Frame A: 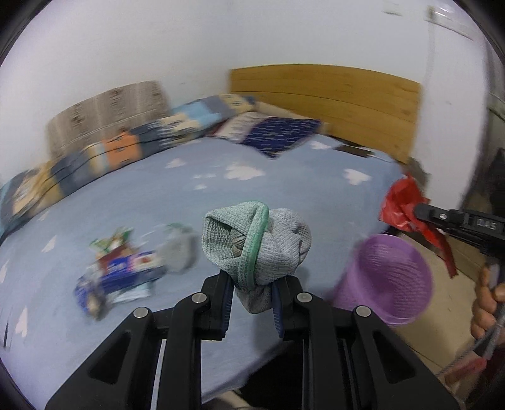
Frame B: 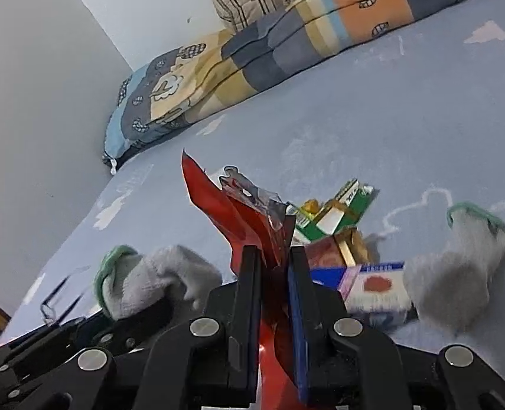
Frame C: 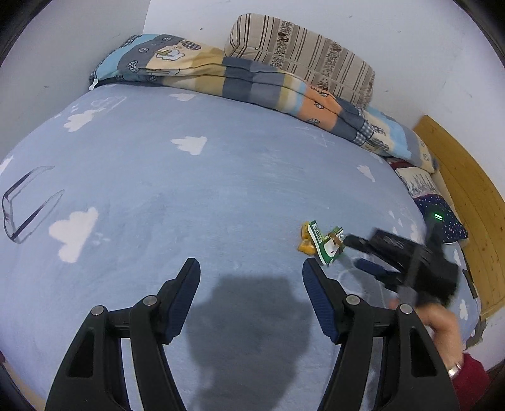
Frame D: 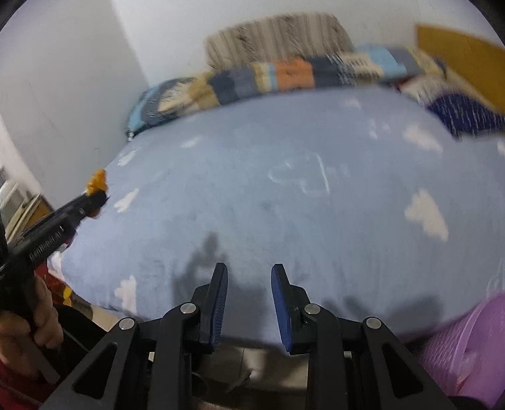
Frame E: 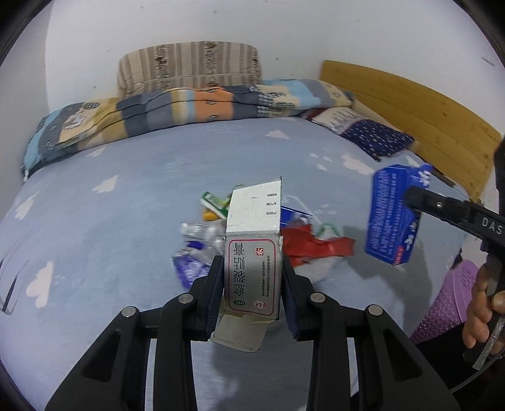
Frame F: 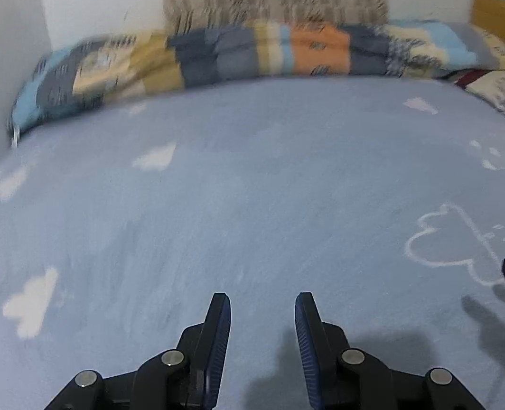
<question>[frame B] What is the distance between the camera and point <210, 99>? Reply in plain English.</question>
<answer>It's roughly 1.007 metres from the lens.</answer>
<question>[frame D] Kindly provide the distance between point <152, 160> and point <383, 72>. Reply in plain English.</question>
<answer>Just about 1.045 metres.</answer>
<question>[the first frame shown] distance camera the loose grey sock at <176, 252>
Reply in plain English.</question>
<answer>It's roughly 0.353 metres from the lens.</answer>
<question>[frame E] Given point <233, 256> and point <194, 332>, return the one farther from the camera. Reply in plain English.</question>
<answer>Point <233, 256> is deeper.</answer>
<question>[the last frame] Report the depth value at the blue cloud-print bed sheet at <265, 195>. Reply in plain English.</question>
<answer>Depth: 0.355 metres.</answer>
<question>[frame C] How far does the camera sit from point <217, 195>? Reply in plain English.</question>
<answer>0.320 metres from the camera.</answer>
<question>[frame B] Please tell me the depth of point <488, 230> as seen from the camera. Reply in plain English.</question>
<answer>0.243 metres or so.</answer>
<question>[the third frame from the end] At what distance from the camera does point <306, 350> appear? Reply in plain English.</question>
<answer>Point <306, 350> sits about 0.062 metres away.</answer>
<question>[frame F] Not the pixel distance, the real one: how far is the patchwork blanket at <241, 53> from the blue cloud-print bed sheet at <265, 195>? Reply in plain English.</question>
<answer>Looks like 0.540 metres.</answer>
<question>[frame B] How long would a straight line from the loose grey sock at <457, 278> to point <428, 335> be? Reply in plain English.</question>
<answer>I get 0.054 metres.</answer>
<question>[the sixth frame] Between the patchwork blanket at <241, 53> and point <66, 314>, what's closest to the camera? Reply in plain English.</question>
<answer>Closer: point <66, 314></answer>
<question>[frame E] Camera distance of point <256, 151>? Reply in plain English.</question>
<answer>Approximately 0.547 metres.</answer>
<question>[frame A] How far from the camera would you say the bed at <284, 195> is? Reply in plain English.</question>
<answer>The camera is 0.515 metres from the bed at <284, 195>.</answer>
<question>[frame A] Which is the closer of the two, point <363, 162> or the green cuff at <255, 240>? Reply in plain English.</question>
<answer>The nearer one is the green cuff at <255, 240>.</answer>
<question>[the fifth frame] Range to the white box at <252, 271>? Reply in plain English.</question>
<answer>0.096 metres or so.</answer>
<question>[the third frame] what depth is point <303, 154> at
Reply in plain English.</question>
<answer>Roughly 0.516 metres from the viewpoint.</answer>
